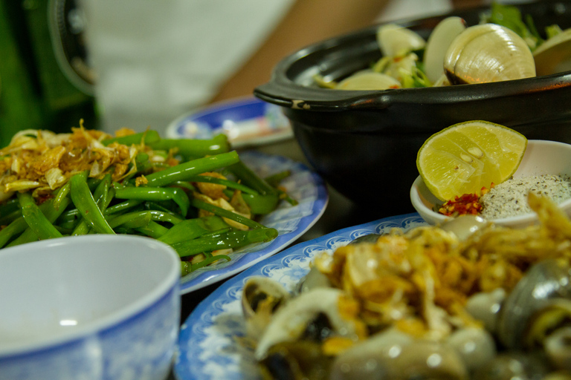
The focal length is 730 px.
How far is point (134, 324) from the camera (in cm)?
25.0
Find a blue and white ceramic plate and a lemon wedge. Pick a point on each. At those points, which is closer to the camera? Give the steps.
Blue and white ceramic plate: pixel (226, 316), depth: about 29.7 cm
Lemon wedge: pixel (469, 158), depth: about 33.5 cm
Depths: 29.7 < 33.5
Closer to the camera: blue and white ceramic plate
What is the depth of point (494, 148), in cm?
33.1
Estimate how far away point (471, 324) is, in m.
0.251
